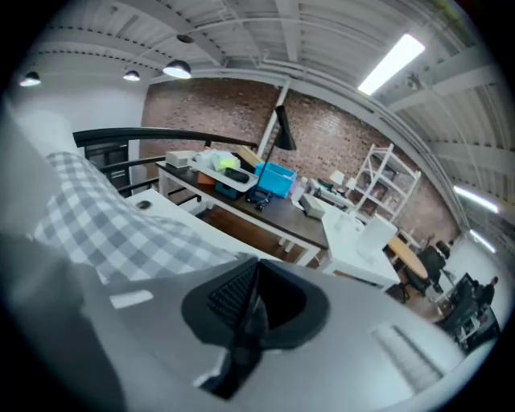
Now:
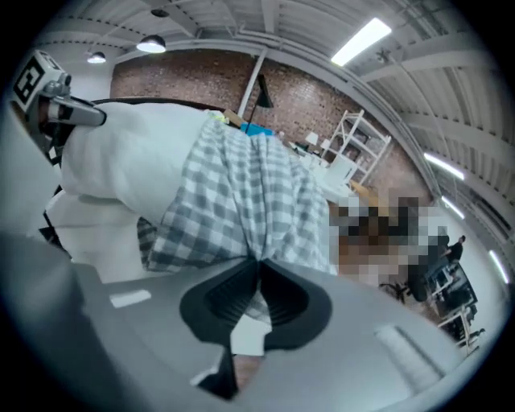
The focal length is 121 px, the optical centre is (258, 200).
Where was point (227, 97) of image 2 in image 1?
[250, 129]
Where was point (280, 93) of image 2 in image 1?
[303, 127]
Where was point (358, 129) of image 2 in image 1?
[386, 166]
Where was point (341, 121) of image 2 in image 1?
[368, 157]
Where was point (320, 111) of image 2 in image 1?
[345, 145]
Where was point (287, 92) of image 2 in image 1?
[311, 126]
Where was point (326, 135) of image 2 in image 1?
[351, 172]
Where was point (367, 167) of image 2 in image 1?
[395, 208]
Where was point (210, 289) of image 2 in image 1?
on the gripper
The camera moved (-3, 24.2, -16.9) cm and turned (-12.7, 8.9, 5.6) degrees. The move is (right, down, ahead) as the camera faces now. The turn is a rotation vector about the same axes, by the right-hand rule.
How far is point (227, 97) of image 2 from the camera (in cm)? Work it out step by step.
Same point in image 1: (250, 129)
Lens distortion: too large to triangulate
Estimated depth ~ 221.6 cm
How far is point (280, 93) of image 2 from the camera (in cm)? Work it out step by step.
Same point in image 1: (303, 127)
Lens distortion: too large to triangulate
Estimated depth ~ 207.6 cm
